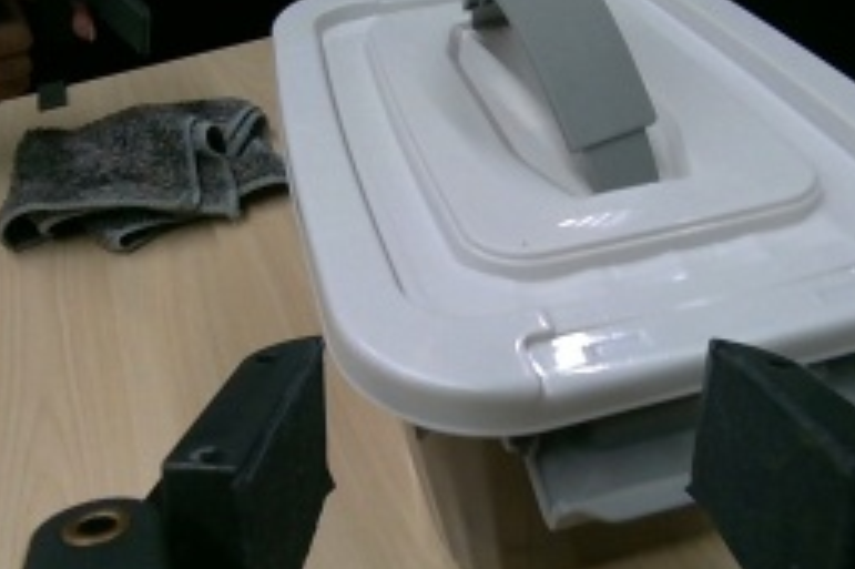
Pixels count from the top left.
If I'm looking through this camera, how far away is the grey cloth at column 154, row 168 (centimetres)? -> 42.1 centimetres
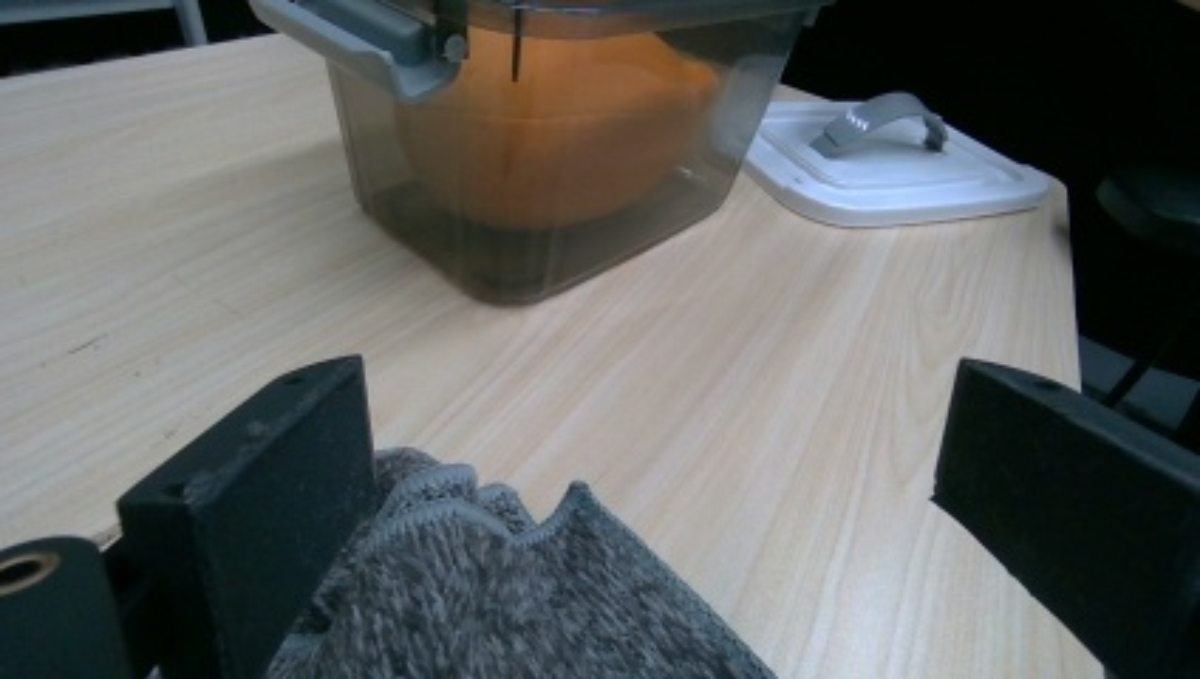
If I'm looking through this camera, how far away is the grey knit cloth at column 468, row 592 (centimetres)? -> 13.3 centimetres
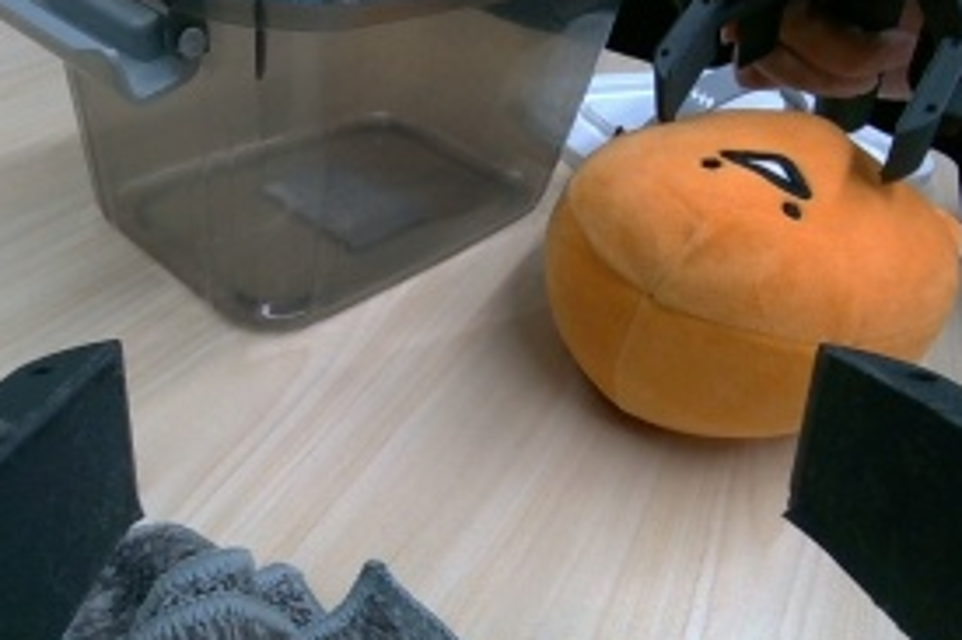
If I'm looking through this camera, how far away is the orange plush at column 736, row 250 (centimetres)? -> 20.9 centimetres
